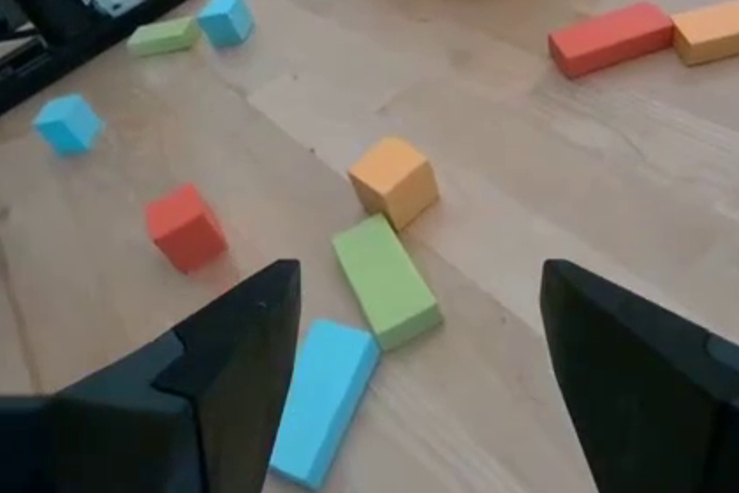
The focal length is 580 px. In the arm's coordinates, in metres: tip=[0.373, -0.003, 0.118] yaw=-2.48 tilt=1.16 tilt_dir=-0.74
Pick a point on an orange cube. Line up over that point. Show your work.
Orange cube: pixel (396, 180)
Where the gripper would land: (533, 482)
Offset right in the picture: about -0.034 m
Offset up in the picture: about 0.127 m
Picture right, in the arm's axes = (cos(yaw), sin(yaw)) = (cos(-2.48), sin(-2.48)) = (-0.789, -0.614)
Picture up, in the arm's axes = (-sin(yaw), cos(yaw)) = (0.614, -0.789)
Move = offset right * picture right + offset up * picture up = -0.034 * (-0.789, -0.614) + 0.127 * (0.614, -0.789) = (0.105, -0.079) m
Target = tip + move = (0.373, -0.003) + (0.105, -0.079) = (0.478, -0.082) m
Distance to move = sqrt(0.105^2 + (-0.079)^2) = 0.131 m
Lined up to begin with (within 0.02 m)? 0.131 >= 0.02, so no
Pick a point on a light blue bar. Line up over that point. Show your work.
Light blue bar: pixel (326, 395)
Where the gripper would land: (533, 482)
Offset right in the picture: about -0.070 m
Offset up in the picture: about 0.033 m
Picture right, in the arm's axes = (cos(yaw), sin(yaw)) = (cos(-2.48), sin(-2.48)) = (-0.789, -0.614)
Picture up, in the arm's axes = (-sin(yaw), cos(yaw)) = (0.614, -0.789)
Move = offset right * picture right + offset up * picture up = -0.070 * (-0.789, -0.614) + 0.033 * (0.614, -0.789) = (0.075, 0.017) m
Target = tip + move = (0.373, -0.003) + (0.075, 0.017) = (0.448, 0.014) m
Distance to move = sqrt(0.075^2 + 0.017^2) = 0.077 m
Lined up to begin with (within 0.02 m)? 0.077 >= 0.02, so no
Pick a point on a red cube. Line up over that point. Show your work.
Red cube: pixel (183, 226)
Where the gripper would land: (533, 482)
Offset right in the picture: about -0.146 m
Offset up in the picture: about 0.125 m
Picture right, in the arm's axes = (cos(yaw), sin(yaw)) = (cos(-2.48), sin(-2.48)) = (-0.789, -0.614)
Picture up, in the arm's axes = (-sin(yaw), cos(yaw)) = (0.614, -0.789)
Move = offset right * picture right + offset up * picture up = -0.146 * (-0.789, -0.614) + 0.125 * (0.614, -0.789) = (0.192, -0.009) m
Target = tip + move = (0.373, -0.003) + (0.192, -0.009) = (0.565, -0.012) m
Distance to move = sqrt(0.192^2 + (-0.009)^2) = 0.192 m
Lined up to begin with (within 0.02 m)? 0.192 >= 0.02, so no
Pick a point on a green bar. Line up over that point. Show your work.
Green bar: pixel (387, 280)
Where the gripper would land: (533, 482)
Offset right in the picture: about -0.045 m
Offset up in the picture: about 0.082 m
Picture right, in the arm's axes = (cos(yaw), sin(yaw)) = (cos(-2.48), sin(-2.48)) = (-0.789, -0.614)
Picture up, in the arm's axes = (-sin(yaw), cos(yaw)) = (0.614, -0.789)
Move = offset right * picture right + offset up * picture up = -0.045 * (-0.789, -0.614) + 0.082 * (0.614, -0.789) = (0.086, -0.037) m
Target = tip + move = (0.373, -0.003) + (0.086, -0.037) = (0.459, -0.040) m
Distance to move = sqrt(0.086^2 + (-0.037)^2) = 0.094 m
Lined up to begin with (within 0.02 m)? 0.094 >= 0.02, so no
